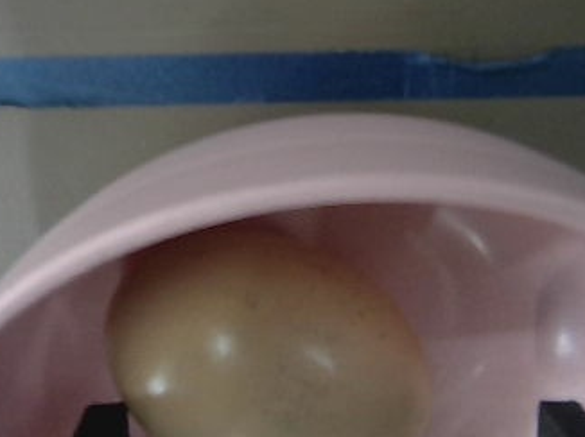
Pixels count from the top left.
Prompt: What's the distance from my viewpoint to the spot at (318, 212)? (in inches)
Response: 5.9 in

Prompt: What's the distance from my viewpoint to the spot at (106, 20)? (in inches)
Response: 5.3 in

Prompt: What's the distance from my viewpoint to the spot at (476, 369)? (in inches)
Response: 6.7 in

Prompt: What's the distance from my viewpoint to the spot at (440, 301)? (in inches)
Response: 6.4 in

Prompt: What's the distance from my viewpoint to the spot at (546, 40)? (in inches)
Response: 5.5 in

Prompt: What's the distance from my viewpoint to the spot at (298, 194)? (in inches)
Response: 3.6 in

